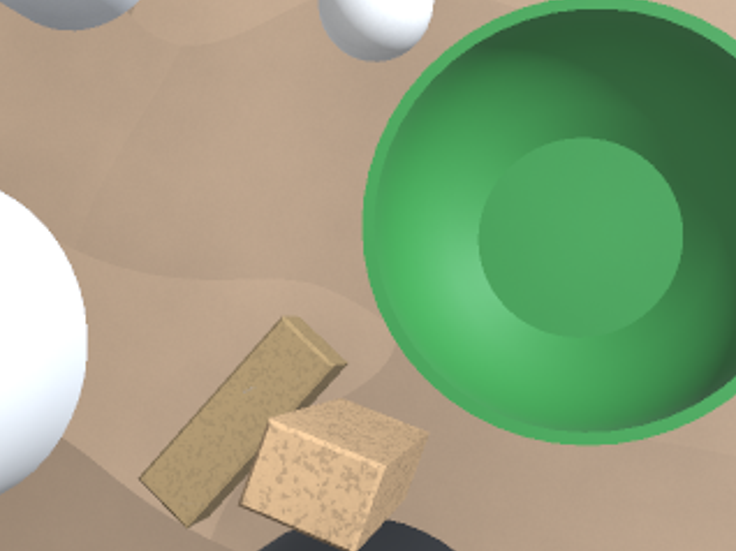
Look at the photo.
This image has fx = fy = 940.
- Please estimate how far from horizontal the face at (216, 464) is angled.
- About 0°.
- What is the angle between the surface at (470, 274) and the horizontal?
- About 35°.
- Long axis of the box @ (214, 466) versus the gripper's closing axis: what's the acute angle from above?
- About 47°.
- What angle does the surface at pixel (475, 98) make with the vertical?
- About 30°.
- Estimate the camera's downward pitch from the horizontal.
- About 78°.
